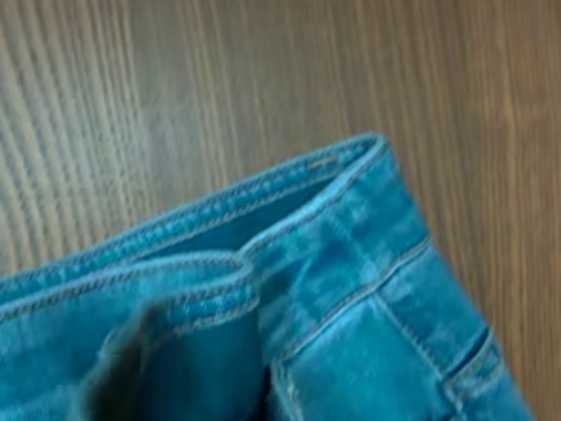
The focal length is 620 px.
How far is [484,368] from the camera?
0.713ft

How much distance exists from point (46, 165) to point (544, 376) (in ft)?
0.644

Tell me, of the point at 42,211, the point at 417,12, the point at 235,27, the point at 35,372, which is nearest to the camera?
the point at 35,372

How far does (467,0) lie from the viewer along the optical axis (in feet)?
0.773

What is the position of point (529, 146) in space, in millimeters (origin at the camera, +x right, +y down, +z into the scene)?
(91, -23, 242)

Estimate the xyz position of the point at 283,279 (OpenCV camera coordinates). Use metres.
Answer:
(0.000, 0.022, 0.195)

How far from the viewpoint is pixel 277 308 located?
196 mm

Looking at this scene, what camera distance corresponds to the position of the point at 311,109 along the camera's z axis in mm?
216

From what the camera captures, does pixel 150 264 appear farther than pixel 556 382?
No

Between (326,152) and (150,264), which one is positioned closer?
(150,264)

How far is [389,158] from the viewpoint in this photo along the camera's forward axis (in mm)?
199

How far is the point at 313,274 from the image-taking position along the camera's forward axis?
19.7cm

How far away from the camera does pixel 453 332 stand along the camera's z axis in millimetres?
217

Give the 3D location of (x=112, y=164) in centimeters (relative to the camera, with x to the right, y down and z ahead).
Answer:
(-5.4, -1.5, 19.4)

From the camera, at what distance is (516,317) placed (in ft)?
0.783

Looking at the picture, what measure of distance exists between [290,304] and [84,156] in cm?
8.1

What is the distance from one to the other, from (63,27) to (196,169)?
6.2 centimetres

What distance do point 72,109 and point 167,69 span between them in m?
0.033

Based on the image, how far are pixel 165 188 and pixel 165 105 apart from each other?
27 mm

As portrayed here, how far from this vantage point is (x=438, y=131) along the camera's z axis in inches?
9.08

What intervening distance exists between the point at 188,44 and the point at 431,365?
0.446 feet

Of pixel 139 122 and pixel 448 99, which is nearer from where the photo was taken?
pixel 139 122

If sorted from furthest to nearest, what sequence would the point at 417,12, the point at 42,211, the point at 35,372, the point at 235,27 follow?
1. the point at 417,12
2. the point at 235,27
3. the point at 42,211
4. the point at 35,372
